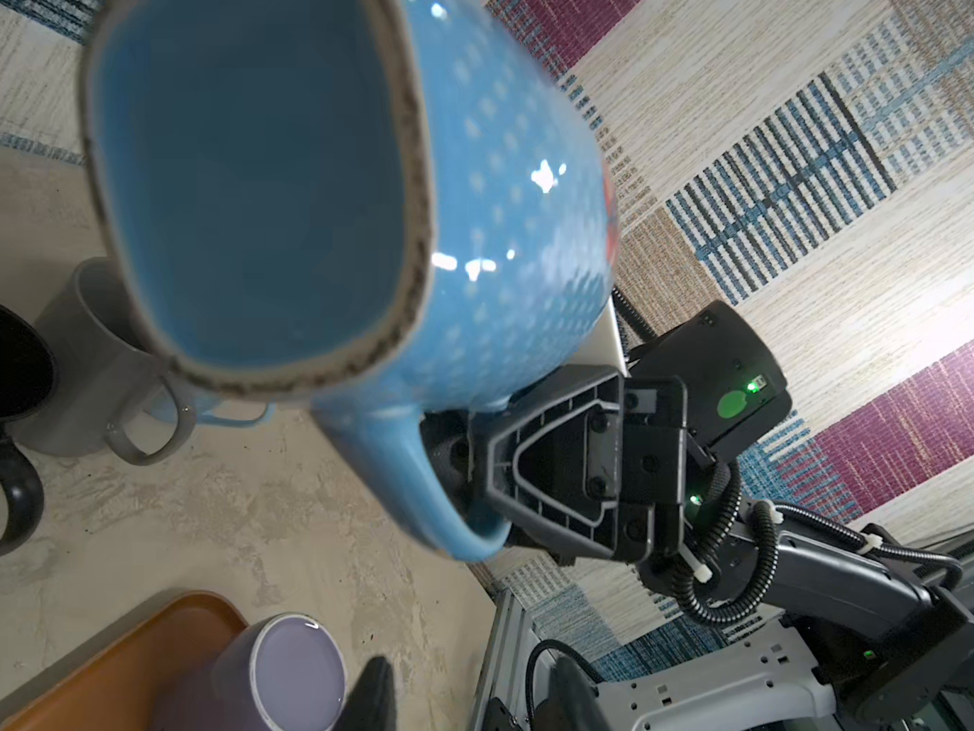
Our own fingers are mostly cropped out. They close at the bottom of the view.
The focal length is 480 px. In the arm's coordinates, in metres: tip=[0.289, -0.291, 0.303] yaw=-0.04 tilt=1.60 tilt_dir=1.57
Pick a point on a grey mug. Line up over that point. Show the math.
Grey mug: pixel (83, 370)
Going straight down, the gripper lands: below the image
Offset right in the image ≈ -0.154 m
Offset up in the image ≈ 0.215 m
Image right, in the arm's axes = (cos(yaw), sin(yaw)) = (cos(-0.04), sin(-0.04)) = (0.999, -0.040)
Image up, in the arm's axes = (-sin(yaw), cos(yaw)) = (0.040, 0.999)
Move = offset right · image right + offset up · image up = -0.154 · (0.999, -0.040) + 0.215 · (0.040, 0.999) = (-0.145, 0.221) m
Target = tip + move = (0.289, -0.291) + (-0.145, 0.221) = (0.144, -0.070) m
Length of the move = √((-0.145)² + 0.221²) = 0.264 m
Lined up to begin with (within 0.02 m)? 0.264 ≥ 0.02, so no
